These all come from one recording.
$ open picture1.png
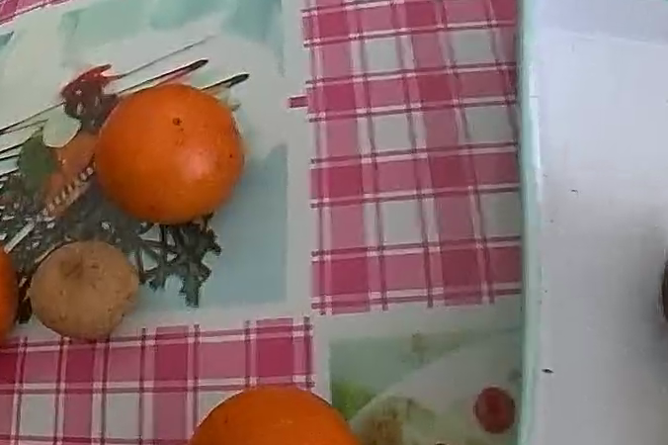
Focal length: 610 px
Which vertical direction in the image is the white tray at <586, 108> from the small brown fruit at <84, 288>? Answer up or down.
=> up
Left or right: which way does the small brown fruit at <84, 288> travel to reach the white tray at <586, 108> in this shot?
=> right
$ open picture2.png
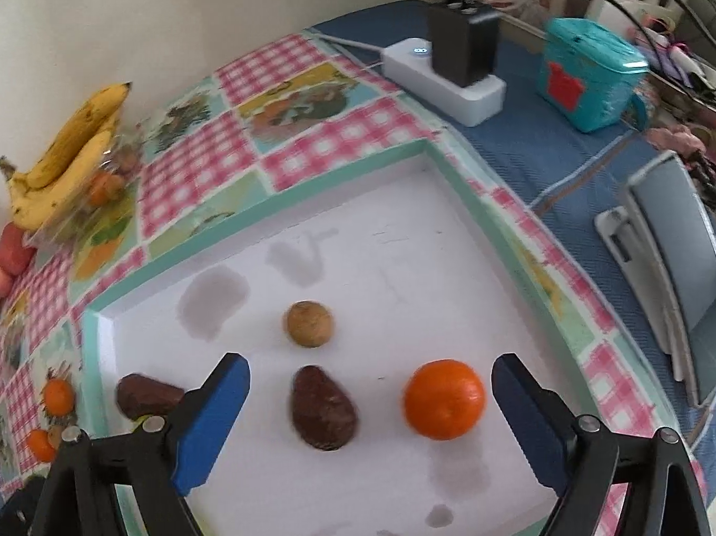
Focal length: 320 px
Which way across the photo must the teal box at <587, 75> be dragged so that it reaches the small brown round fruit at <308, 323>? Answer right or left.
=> left
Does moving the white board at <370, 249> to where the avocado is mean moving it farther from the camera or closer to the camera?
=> closer
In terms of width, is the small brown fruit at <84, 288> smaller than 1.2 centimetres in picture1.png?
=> no
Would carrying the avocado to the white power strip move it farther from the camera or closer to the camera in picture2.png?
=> farther
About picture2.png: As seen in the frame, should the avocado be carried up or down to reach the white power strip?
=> up
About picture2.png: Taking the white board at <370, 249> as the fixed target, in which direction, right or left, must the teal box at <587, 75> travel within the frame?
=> left
